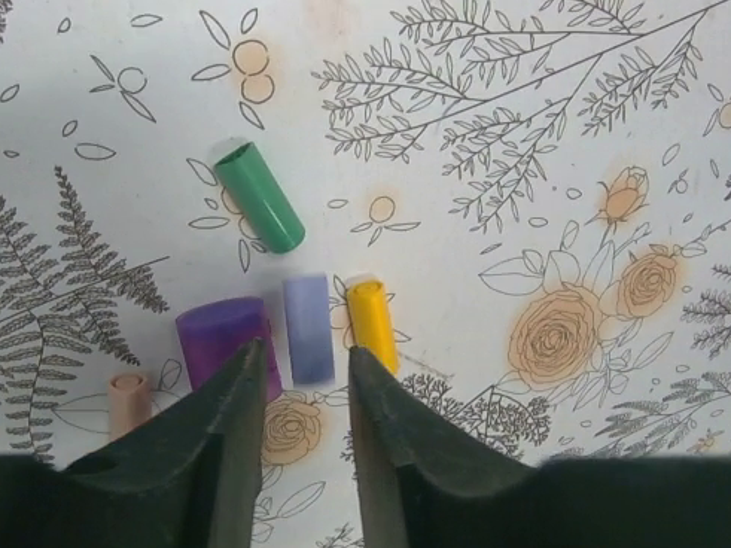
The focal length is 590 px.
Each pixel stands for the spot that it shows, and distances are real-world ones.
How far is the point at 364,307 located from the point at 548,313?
7.5 centimetres

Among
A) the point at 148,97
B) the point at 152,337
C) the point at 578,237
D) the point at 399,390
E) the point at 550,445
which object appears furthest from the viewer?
the point at 550,445

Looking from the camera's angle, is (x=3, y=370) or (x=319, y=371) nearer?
(x=3, y=370)

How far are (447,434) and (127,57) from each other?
0.120m

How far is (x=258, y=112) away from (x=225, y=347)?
6.6cm

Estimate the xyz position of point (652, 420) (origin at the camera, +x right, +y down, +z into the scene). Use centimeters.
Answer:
(12.1, 6.2, 25.6)

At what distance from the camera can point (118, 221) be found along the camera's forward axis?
6.09 inches

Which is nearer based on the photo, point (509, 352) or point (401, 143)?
point (401, 143)

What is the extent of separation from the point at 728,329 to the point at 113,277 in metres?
0.241

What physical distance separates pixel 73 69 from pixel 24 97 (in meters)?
0.014

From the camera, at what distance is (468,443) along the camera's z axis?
0.087m

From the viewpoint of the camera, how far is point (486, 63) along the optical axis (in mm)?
178

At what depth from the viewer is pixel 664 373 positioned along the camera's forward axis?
0.249 meters

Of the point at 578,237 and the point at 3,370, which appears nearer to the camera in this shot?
the point at 3,370

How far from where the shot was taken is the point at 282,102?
0.161m

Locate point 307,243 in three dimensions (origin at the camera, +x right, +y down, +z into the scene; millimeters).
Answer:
(-18, -9, 176)

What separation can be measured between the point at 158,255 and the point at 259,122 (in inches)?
1.85

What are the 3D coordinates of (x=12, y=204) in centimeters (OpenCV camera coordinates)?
(-9.2, -1.8, 14.4)

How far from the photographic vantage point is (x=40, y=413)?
164 millimetres

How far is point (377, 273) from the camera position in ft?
0.616

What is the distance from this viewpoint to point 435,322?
202mm

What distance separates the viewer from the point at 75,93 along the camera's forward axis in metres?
0.142

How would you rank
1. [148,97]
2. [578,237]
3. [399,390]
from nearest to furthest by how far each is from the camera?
[399,390], [148,97], [578,237]
